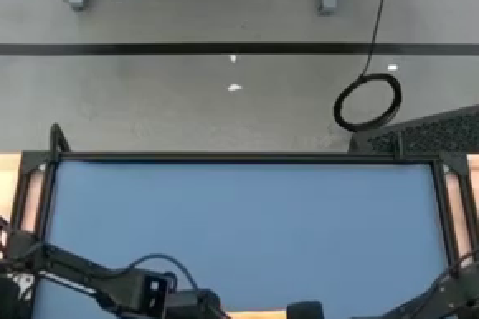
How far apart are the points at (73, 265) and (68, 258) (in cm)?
1.2
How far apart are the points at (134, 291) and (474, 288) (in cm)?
47.1
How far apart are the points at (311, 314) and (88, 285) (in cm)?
38.5
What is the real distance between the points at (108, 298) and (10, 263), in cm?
15.1
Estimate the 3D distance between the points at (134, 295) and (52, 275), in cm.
13.2
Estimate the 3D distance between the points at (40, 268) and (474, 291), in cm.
55.8
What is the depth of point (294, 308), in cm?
90.7
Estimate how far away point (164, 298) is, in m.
0.820
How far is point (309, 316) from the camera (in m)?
0.911
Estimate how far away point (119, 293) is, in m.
0.778
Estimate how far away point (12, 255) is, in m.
0.680
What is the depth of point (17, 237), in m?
0.691
